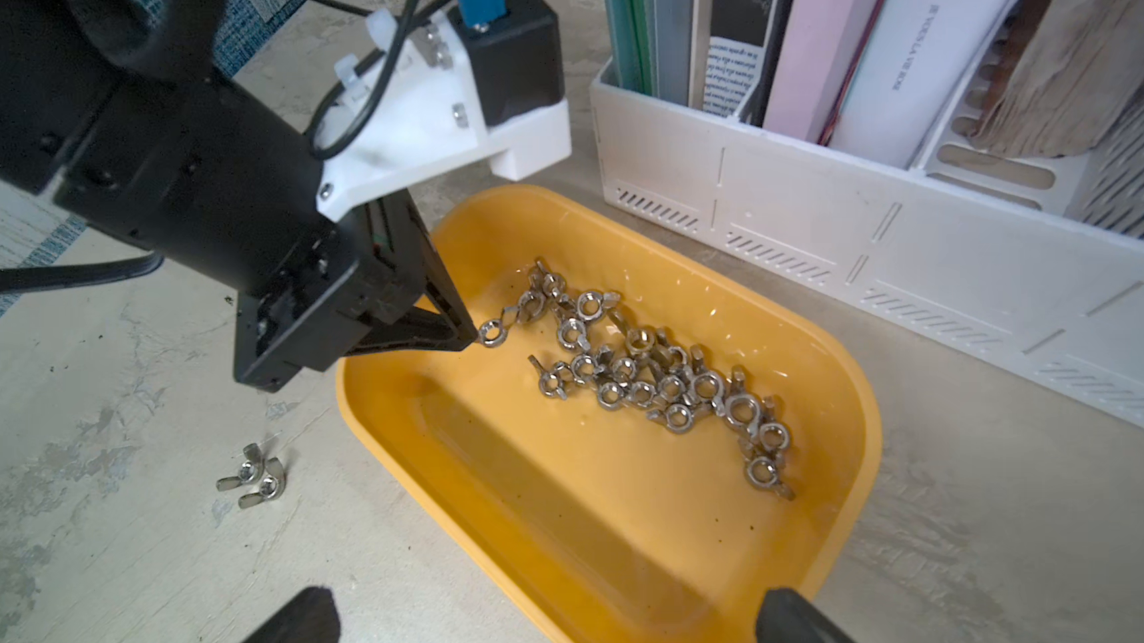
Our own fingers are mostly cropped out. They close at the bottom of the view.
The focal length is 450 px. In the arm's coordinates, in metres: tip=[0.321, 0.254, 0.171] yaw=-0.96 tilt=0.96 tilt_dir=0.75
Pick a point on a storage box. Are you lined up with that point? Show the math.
Storage box: pixel (870, 436)
Going straight down, the gripper lands at: (608, 617)
Gap right in the image ≈ 0.110 m
Gap up in the image ≈ 0.060 m
Image right, in the arm's axes = (cos(yaw), sin(yaw)) = (cos(-0.96), sin(-0.96)) = (0.574, -0.819)
Image up, in the arm's axes = (-sin(yaw), cos(yaw)) = (0.819, 0.574)
Move = gap right * image right + gap up * image up = 0.110 * (0.574, -0.819) + 0.060 * (0.819, 0.574) = (0.112, -0.056) m
Target = tip + move = (0.321, 0.254) + (0.112, -0.056) = (0.433, 0.198) m
Distance to move = sqrt(0.112^2 + (-0.056)^2) = 0.125 m
Lined up (within 0.02 m)? 0.125 >= 0.02, so no
